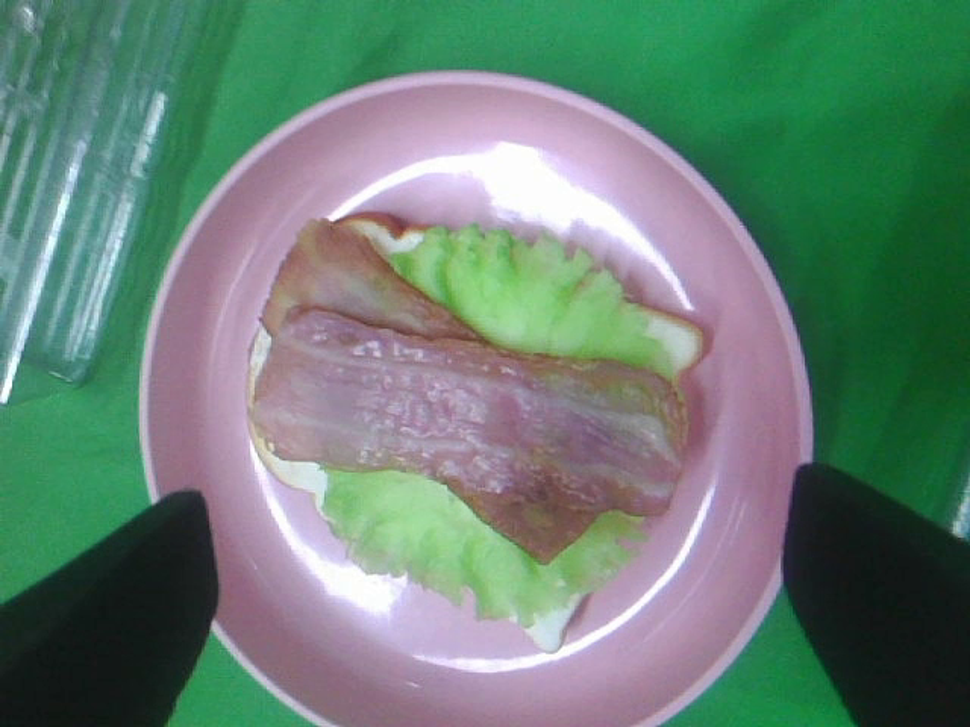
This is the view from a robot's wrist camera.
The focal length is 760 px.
[request] Does the plate seen at (x=456, y=147) fall outside a 7 cm radius around the gripper's fingertips? Yes or no?
[reply] yes
[request] How should the sandwich seen at (x=470, y=394) be displaced, using the camera's left/right, up/down and forward/back directions, so that it sits where the plate seen at (x=456, y=147) is?
[reply] left by 0.5 cm, up by 7.7 cm, forward by 1.8 cm
